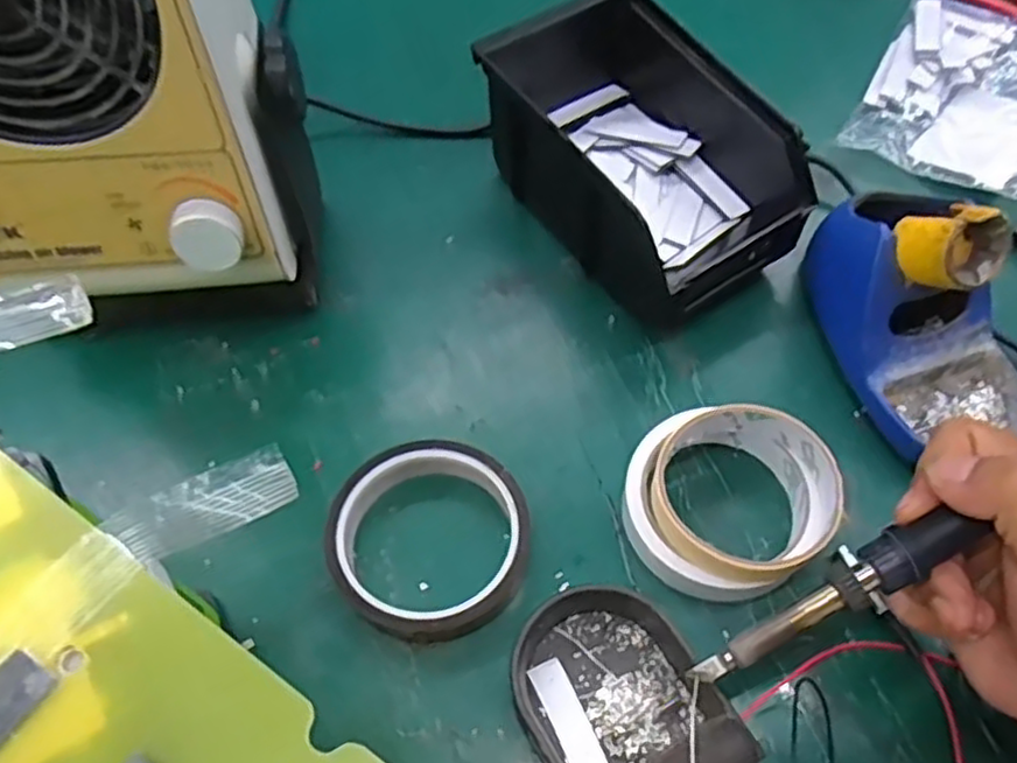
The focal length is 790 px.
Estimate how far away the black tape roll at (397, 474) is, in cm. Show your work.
Endpoints: (325, 538), (531, 538)
Actual size ≈ 9.6 cm
Apparent size = 531 − 325 = 206 px
Depth = focal length × actual size / apparent size = 790 × 9.6 / 206 = 36.8 cm
